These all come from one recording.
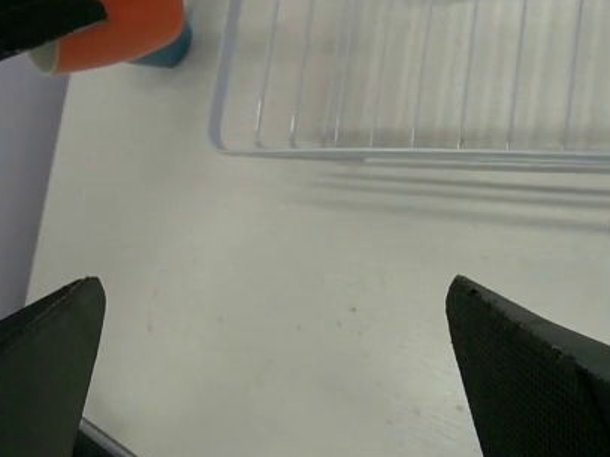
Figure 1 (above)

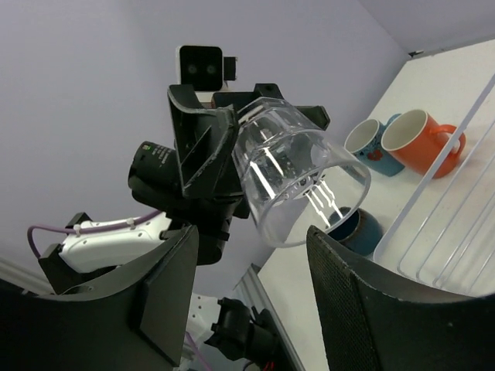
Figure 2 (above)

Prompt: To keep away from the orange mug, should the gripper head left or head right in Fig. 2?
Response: left

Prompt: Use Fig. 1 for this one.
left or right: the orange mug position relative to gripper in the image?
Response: left

